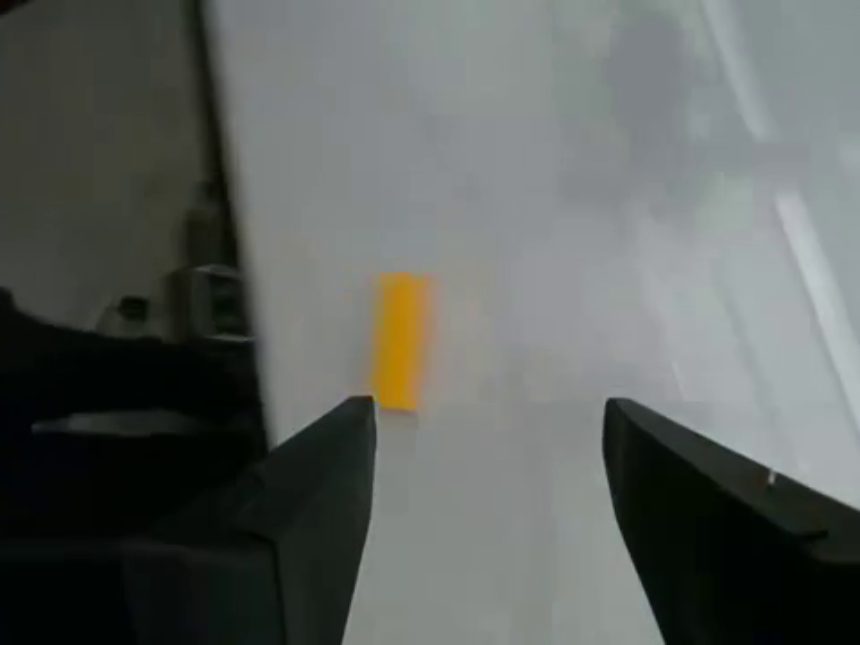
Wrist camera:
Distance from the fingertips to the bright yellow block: 23.5 centimetres.
